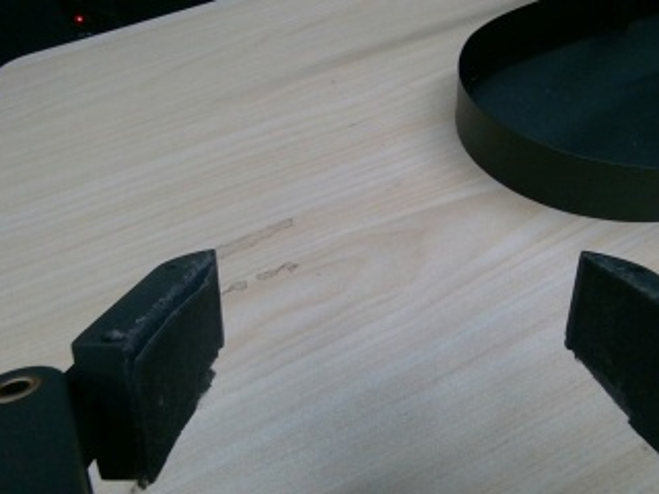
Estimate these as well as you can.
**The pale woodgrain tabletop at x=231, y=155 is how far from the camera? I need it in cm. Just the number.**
26.7

